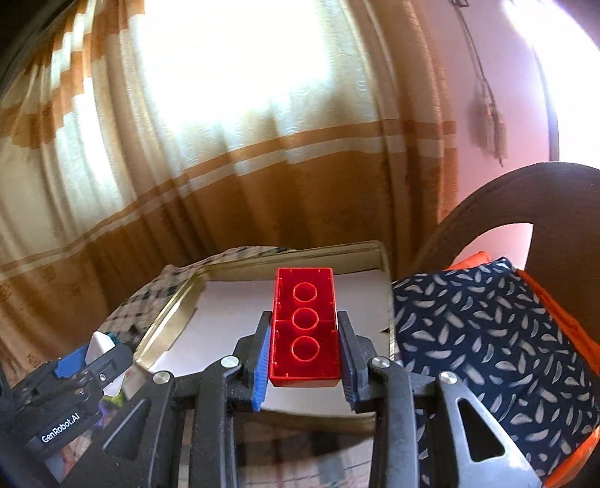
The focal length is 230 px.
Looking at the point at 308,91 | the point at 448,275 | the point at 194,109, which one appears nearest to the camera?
the point at 448,275

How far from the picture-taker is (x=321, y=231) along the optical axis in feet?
1.864

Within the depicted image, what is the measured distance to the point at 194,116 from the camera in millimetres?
484

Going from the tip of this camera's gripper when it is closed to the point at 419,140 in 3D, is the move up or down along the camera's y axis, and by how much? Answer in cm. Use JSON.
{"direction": "up", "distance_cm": 25.7}

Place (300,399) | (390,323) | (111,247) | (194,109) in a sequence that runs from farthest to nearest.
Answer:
(111,247), (194,109), (390,323), (300,399)

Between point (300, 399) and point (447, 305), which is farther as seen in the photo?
point (447, 305)

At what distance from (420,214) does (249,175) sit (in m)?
0.400

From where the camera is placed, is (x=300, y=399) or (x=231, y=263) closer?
(x=300, y=399)

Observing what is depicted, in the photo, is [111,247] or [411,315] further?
[111,247]

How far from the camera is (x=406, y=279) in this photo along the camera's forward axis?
37.2 centimetres

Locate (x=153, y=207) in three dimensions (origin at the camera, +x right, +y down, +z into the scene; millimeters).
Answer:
(-491, -170, 631)

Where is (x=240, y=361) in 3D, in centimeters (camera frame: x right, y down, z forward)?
(-2.3, 3.8, 7.8)

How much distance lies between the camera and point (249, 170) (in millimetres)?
513

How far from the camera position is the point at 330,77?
0.416 meters

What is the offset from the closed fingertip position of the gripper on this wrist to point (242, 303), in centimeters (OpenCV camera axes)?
(-8.6, 2.7, 18.4)

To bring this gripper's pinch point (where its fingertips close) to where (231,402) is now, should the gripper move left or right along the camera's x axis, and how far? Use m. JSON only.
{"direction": "left", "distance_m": 0.024}

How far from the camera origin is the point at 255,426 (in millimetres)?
170

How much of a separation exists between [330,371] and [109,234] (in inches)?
47.29

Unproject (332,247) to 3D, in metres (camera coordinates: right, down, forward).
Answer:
(0.036, -0.014, 0.283)

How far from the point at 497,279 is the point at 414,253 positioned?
0.704 feet

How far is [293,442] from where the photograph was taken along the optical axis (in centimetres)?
14.9

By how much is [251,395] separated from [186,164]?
0.629 metres

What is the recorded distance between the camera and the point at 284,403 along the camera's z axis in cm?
17.7

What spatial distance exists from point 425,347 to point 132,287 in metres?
1.343

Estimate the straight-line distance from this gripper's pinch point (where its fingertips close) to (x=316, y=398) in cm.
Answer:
9.5

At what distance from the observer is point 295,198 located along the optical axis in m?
0.550

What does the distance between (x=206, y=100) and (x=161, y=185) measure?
1.019ft
